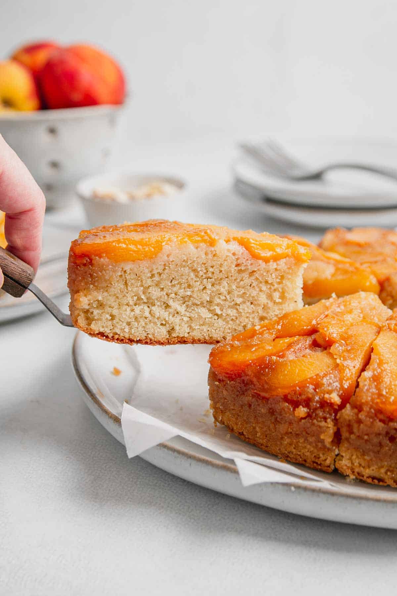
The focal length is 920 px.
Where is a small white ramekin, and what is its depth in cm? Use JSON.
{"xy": [133, 205], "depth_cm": 63.2}
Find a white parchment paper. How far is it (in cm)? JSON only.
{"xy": [191, 415], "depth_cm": 41.4}
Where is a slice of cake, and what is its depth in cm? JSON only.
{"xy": [181, 280], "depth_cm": 42.4}
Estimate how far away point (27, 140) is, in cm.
64.9
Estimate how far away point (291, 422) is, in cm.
37.2
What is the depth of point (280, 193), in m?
0.656
